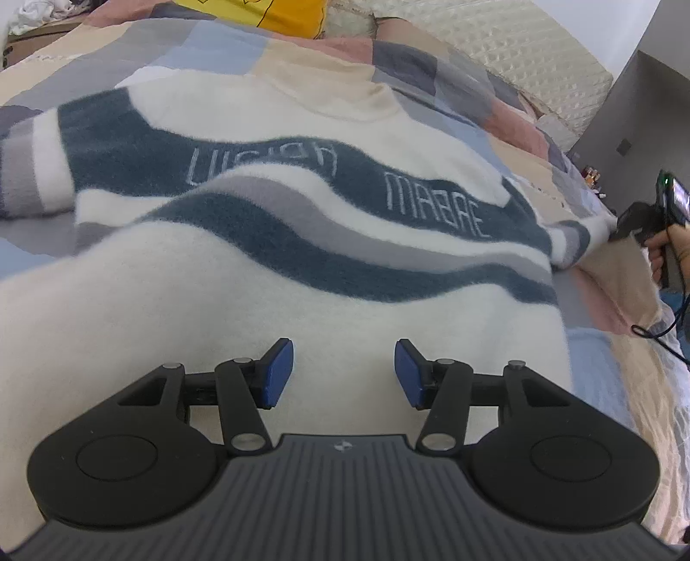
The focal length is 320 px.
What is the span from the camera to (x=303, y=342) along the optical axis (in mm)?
175

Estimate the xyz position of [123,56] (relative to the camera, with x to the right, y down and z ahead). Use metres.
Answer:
(-0.378, -0.362, 0.352)

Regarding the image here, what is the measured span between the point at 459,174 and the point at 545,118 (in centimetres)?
99.4

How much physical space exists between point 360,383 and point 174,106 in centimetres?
30.9

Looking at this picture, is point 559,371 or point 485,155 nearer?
point 559,371

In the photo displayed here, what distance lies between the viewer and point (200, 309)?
14.0cm

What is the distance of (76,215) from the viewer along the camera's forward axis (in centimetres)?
16.5

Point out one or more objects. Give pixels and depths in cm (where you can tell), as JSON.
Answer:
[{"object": "sweater", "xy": [268, 268], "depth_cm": 18.0}, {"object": "grey wall", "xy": [638, 103]}, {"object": "quilted cream headboard", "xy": [509, 52], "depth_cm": 83.6}, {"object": "yellow pillow", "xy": [276, 15], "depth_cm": 63.8}]

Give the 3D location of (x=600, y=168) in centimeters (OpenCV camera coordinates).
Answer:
(123.6, -49.4, 115.0)

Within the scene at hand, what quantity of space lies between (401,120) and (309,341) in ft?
1.191

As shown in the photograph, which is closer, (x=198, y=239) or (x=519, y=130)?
(x=198, y=239)

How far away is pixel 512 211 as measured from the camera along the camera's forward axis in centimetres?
39.6

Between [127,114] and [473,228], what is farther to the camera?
[473,228]

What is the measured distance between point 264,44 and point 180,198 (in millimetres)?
583

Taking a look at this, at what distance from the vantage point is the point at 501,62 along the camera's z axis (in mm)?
868

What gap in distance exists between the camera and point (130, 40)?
398mm

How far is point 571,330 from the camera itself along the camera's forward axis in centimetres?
31.3

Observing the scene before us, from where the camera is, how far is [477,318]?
23.5 cm
